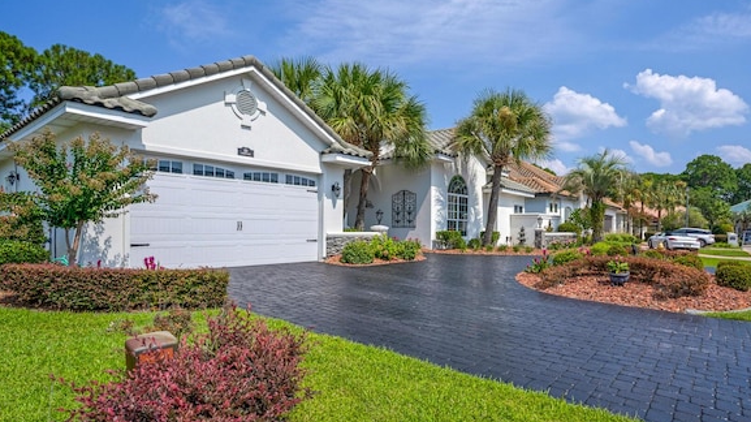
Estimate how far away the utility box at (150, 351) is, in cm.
306.2
